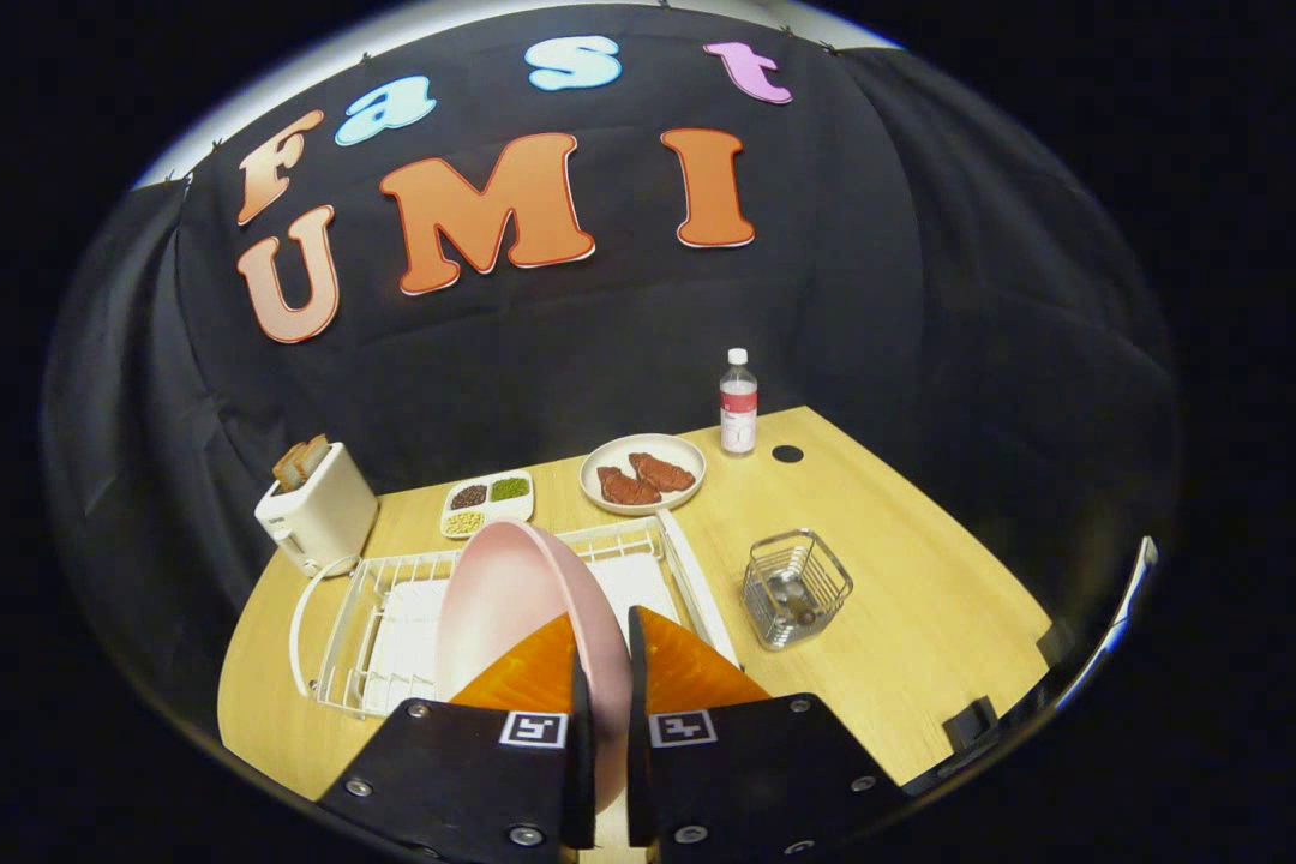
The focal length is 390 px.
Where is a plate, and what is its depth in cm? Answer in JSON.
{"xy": [667, 448], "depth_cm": 65.5}
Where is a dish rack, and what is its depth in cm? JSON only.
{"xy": [389, 607], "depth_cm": 40.8}
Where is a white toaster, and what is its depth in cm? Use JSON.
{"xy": [315, 517], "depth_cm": 42.0}
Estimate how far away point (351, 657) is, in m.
0.328
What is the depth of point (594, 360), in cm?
69.1
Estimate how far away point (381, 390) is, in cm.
66.6
